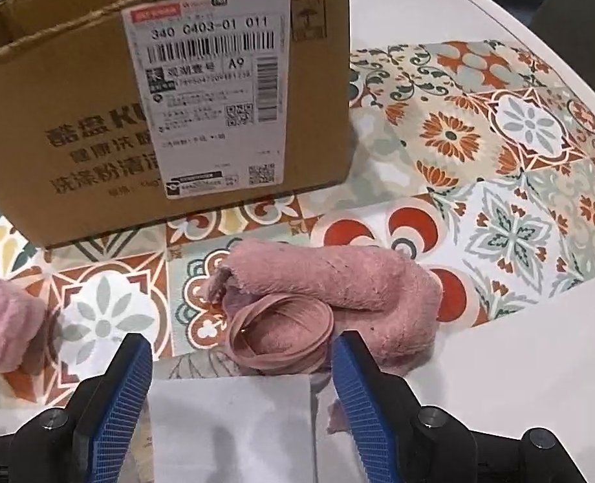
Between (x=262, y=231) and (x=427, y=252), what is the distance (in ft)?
0.35

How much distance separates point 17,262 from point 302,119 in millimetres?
229

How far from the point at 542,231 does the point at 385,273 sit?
0.480 feet

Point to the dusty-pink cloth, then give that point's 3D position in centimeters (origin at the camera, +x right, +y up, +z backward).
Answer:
(339, 301), at (2.0, -2.9, -18.9)

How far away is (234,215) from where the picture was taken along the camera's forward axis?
26.0 centimetres

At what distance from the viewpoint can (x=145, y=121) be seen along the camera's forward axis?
18.6 centimetres

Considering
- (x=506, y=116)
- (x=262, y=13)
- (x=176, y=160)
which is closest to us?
(x=262, y=13)

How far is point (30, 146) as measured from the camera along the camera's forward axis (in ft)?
0.57

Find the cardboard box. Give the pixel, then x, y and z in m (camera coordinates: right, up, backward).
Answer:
[145,101], at (-0.073, 0.069, -0.176)

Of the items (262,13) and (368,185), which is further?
(368,185)

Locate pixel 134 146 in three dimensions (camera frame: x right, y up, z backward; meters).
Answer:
(-0.086, 0.051, -0.197)

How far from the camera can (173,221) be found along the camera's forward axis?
0.853 feet

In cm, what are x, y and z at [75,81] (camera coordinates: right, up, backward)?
(-10.1, 7.5, -15.4)

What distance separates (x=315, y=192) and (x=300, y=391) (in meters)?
0.14

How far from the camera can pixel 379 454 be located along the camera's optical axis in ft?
0.26

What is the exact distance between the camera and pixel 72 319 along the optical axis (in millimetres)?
222

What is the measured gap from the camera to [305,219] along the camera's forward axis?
257mm

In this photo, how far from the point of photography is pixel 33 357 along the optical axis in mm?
206

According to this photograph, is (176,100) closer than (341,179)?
Yes
